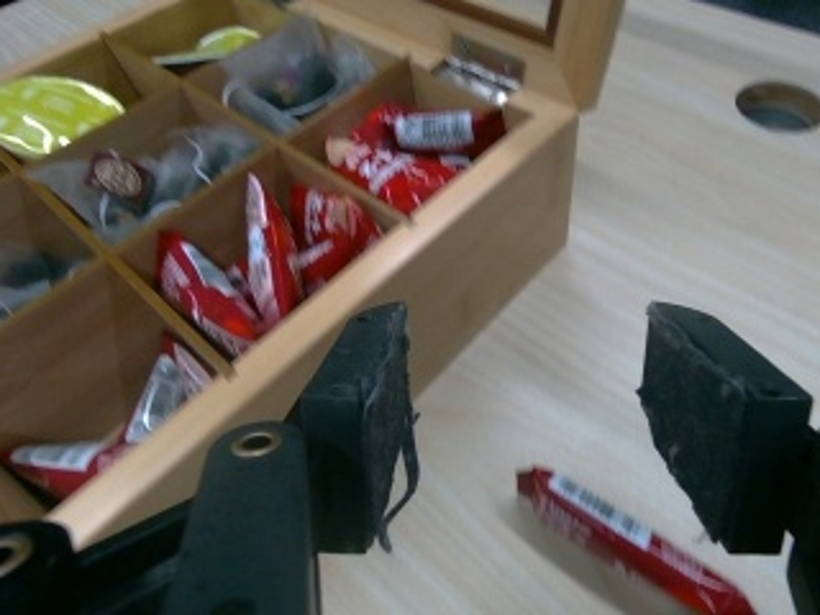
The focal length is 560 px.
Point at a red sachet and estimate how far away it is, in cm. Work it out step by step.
Position in the image: (572, 508)
Endpoints: (618, 568), (644, 527)
Apparent size = √((644 - 618)² + (568 - 527)²) = 49 px
True size ≈ 1.5 cm
Depth = focal length · true size / apparent size = 560 · 1.5 / 49 = 17.1 cm
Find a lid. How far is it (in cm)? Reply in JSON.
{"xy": [552, 32], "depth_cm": 20.3}
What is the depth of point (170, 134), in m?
0.24
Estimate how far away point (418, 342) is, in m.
0.20
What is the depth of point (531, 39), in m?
0.21
